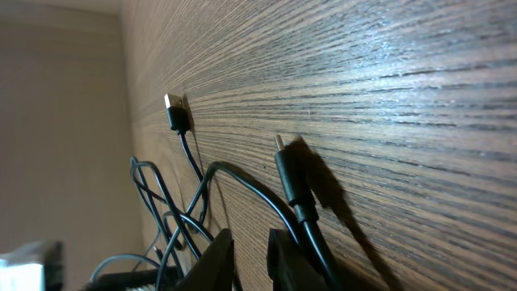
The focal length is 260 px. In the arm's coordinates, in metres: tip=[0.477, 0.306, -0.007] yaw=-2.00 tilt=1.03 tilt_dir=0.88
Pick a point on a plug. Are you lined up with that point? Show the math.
Plug: at (288, 165)
Spot straight below the gripper: (277, 233)
Gap right in the image ≈ 0.014 m
Gap up in the image ≈ 0.032 m
Image right, in the arm's axes = (cos(yaw), sin(yaw)) = (cos(-2.00), sin(-2.00)) = (-0.416, -0.909)
Image up, in the arm's axes = (-sin(yaw), cos(yaw)) = (0.909, -0.416)
Move = gap right · image right + gap up · image up = 0.014 · (-0.416, -0.909) + 0.032 · (0.909, -0.416) = (0.023, -0.026) m
Goal = tip + move = (0.477, 0.306) + (0.023, -0.026) = (0.500, 0.280) m
Length of the move = √(0.023² + (-0.026)²) = 0.035 m
Lined up (within 0.02 m)? 0.035 ≥ 0.02, so no
